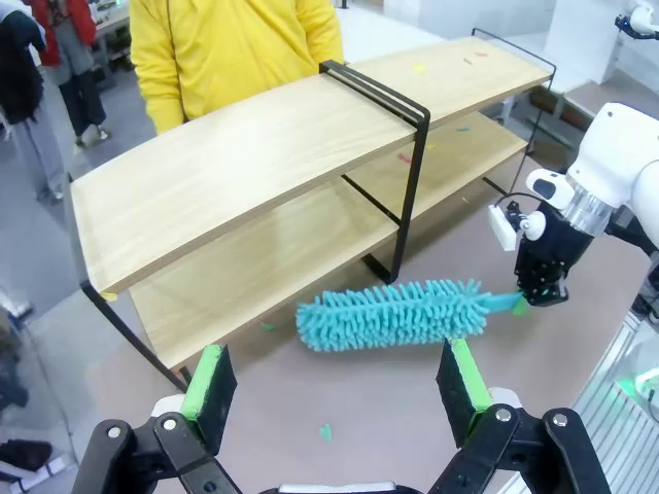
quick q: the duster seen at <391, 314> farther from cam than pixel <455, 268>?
Nope.
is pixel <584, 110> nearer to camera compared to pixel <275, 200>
Nope.
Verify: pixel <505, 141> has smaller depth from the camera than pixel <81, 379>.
Yep.
